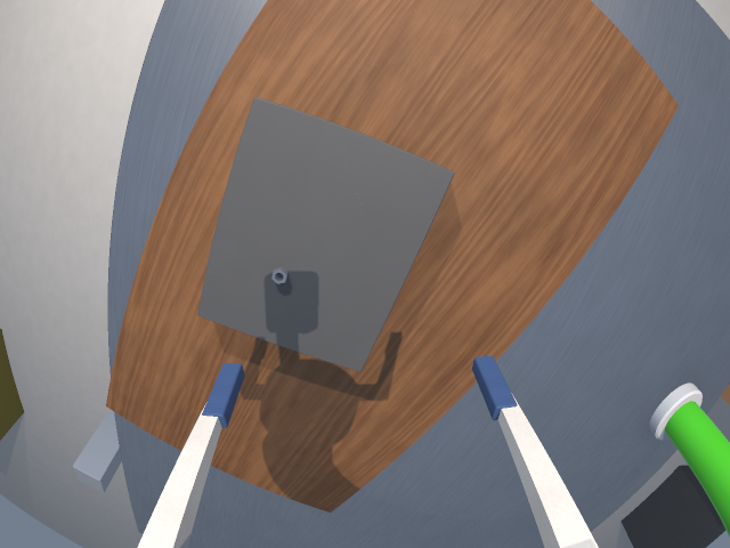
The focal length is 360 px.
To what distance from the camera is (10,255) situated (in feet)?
3.46

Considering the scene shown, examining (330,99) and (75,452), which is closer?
(330,99)

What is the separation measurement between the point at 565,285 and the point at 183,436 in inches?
16.40

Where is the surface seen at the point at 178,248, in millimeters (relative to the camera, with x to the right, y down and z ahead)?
(-147, -20, 261)

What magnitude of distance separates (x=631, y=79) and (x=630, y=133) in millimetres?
45

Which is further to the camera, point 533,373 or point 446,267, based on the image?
point 533,373

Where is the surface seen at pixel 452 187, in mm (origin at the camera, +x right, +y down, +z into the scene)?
(61, -60, 246)

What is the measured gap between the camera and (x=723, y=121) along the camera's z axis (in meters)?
0.21

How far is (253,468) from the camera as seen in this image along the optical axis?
36.4 cm

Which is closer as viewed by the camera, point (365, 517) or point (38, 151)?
point (365, 517)

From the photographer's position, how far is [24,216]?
995 millimetres

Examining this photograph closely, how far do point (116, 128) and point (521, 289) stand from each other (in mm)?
1203

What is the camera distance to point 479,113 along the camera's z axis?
8.87 inches

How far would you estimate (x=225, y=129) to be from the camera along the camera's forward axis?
0.23 meters

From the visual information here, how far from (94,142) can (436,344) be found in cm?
123.6

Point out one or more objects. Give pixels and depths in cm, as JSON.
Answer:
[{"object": "box", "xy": [318, 232], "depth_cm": 23.6}, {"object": "nut", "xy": [276, 277], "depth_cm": 24.5}]

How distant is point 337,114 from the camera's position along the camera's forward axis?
22.6 centimetres

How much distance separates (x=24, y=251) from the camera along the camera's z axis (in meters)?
1.05
